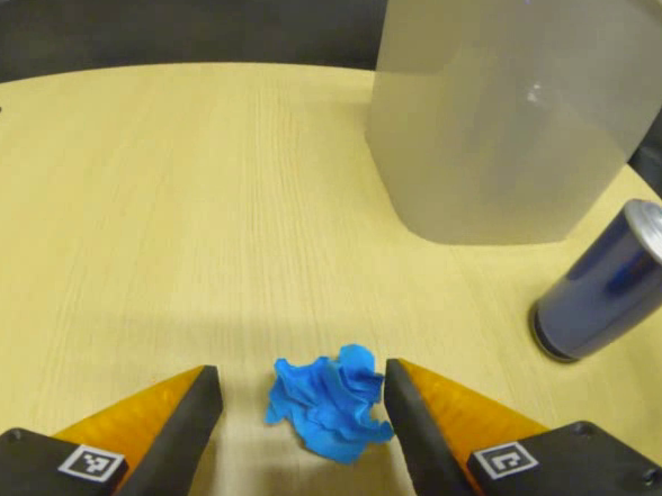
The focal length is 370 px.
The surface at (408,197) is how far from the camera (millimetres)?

281

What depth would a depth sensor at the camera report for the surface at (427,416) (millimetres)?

110

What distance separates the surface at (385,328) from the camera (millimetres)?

230

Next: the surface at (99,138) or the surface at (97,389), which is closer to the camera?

surface at (97,389)

